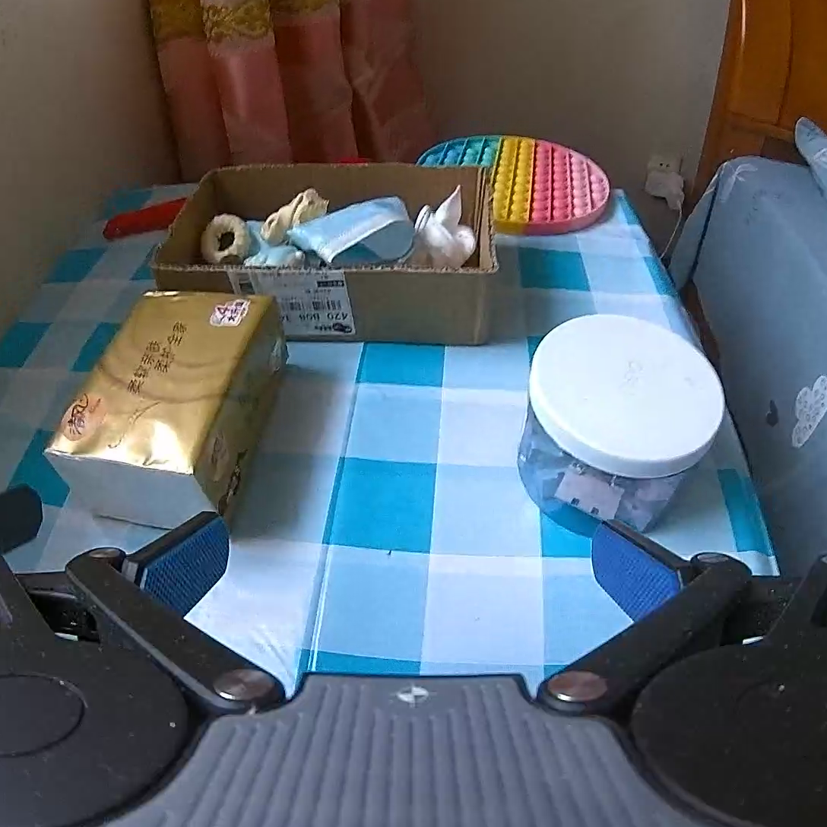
If the gold tissue pack were pushed a little toward the left edge of the frame, would it get farther from the centre?

yes

If the gold tissue pack gets towed away from the middle of the image, which side goes last, right or left?

right

